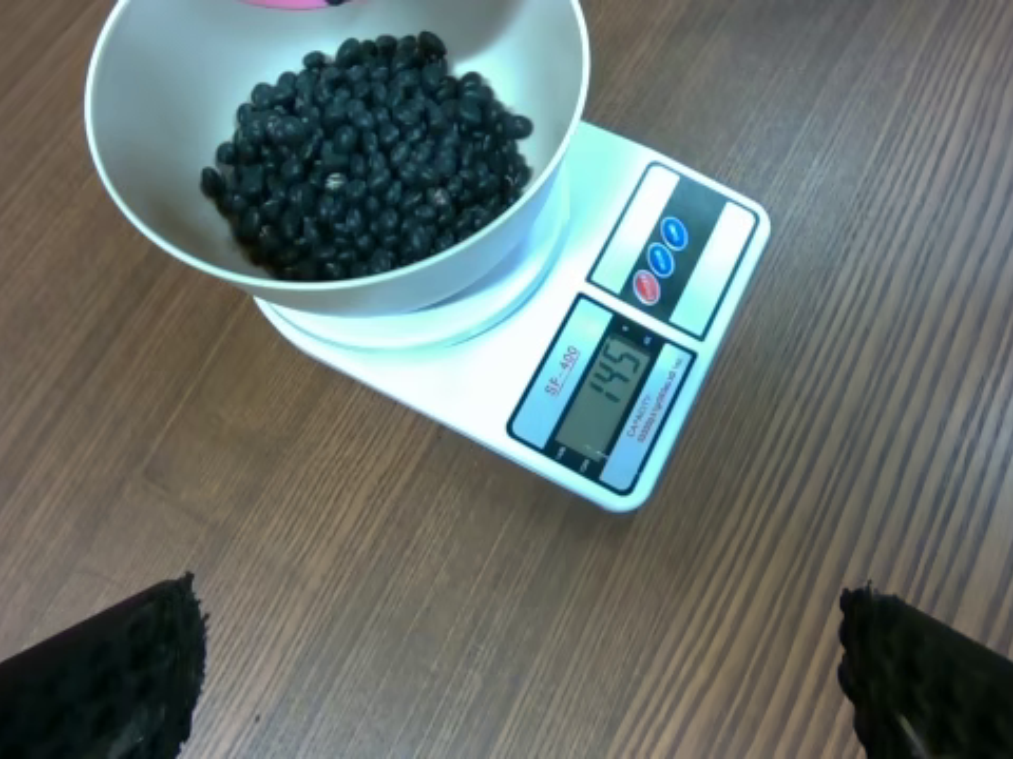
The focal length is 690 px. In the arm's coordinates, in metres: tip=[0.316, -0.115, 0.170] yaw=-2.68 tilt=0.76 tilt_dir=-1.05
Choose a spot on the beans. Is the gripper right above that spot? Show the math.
Beans: at (364, 146)
Going straight down, the gripper lands at: (560, 605)
Error right in the image ~ -0.075 m
Error up in the image ~ 0.169 m
Image right, in the arm's axes = (cos(yaw), sin(yaw)) = (cos(-2.68), sin(-2.68)) = (-0.895, -0.445)
Image up, in the arm's axes = (-sin(yaw), cos(yaw)) = (0.445, -0.895)
Move = error right * image right + error up * image up = -0.075 * (-0.895, -0.445) + 0.169 * (0.445, -0.895) = (0.142, -0.118) m
New position = tip + move = (0.316, -0.115) + (0.142, -0.118) = (0.458, -0.233) m
Length of the move = sqrt(0.142**2 + (-0.118)**2) = 0.185 m
Lined up (within 0.02 m)? 0.185 >= 0.02, so no
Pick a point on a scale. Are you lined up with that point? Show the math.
Scale: at (642, 380)
Going straight down, the gripper lands at: (560, 605)
Error right in the image ~ 0.034 m
Error up in the image ~ 0.088 m
Image right, in the arm's axes = (cos(yaw), sin(yaw)) = (cos(-2.68), sin(-2.68)) = (-0.895, -0.445)
Image up, in the arm's axes = (-sin(yaw), cos(yaw)) = (0.445, -0.895)
Move = error right * image right + error up * image up = 0.034 * (-0.895, -0.445) + 0.088 * (0.445, -0.895) = (0.009, -0.094) m
New position = tip + move = (0.316, -0.115) + (0.009, -0.094) = (0.325, -0.209) m
Length of the move = sqrt(0.009**2 + (-0.094)**2) = 0.094 m
Lined up (within 0.02 m)? 0.094 >= 0.02, so no
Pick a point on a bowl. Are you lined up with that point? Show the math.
Bowl: at (136, 201)
Going straight down, the gripper lands at: (560, 605)
Error right in the image ~ -0.135 m
Error up in the image ~ 0.123 m
Image right, in the arm's axes = (cos(yaw), sin(yaw)) = (cos(-2.68), sin(-2.68)) = (-0.895, -0.445)
Image up, in the arm's axes = (-sin(yaw), cos(yaw)) = (0.445, -0.895)
Move = error right * image right + error up * image up = -0.135 * (-0.895, -0.445) + 0.123 * (0.445, -0.895) = (0.176, -0.050) m
New position = tip + move = (0.316, -0.115) + (0.176, -0.050) = (0.492, -0.165) m
Length of the move = sqrt(0.176**2 + (-0.050)**2) = 0.183 m
Lined up (within 0.02 m)? 0.183 >= 0.02, so no
